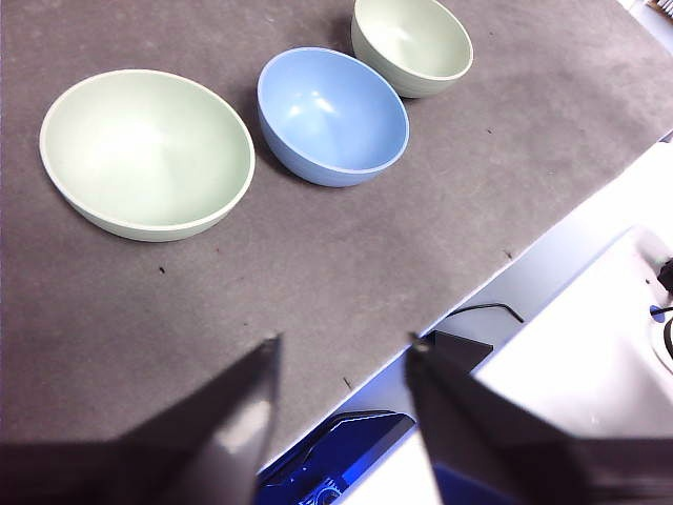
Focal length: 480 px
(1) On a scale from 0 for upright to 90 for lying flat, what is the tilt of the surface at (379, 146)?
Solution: 29°
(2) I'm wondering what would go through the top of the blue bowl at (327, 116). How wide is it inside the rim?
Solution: 13 centimeters
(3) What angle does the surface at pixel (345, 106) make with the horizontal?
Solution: 47°
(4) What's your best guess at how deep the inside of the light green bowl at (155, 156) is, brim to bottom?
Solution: 5 centimeters
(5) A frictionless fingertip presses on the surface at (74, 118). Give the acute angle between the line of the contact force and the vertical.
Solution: 65°
